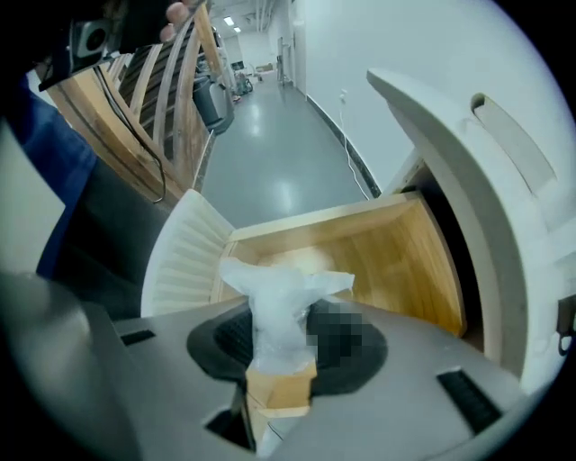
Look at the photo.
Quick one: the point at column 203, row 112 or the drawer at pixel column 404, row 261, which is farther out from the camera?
The point at column 203, row 112.
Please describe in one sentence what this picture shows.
A gripper holds a crumpled, whitish, translucent item in front of an open wooden drawer, with a grey-floored corridor and white walls beyond.
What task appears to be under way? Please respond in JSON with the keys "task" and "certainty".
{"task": "moving a crumpled whitish item into or out of an open wooden drawer", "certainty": "moderate"}
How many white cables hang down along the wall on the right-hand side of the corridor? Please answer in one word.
One
